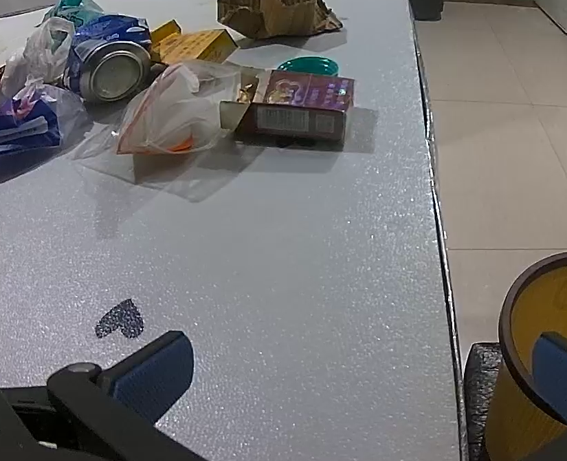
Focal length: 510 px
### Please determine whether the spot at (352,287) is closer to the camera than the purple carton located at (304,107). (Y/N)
Y

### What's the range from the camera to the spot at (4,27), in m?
0.709 m

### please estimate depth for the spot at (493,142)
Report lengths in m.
1.595 m

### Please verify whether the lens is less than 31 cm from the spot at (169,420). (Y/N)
Y

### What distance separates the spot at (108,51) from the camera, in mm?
394 mm

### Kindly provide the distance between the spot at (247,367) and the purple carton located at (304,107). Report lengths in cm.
18.1 cm

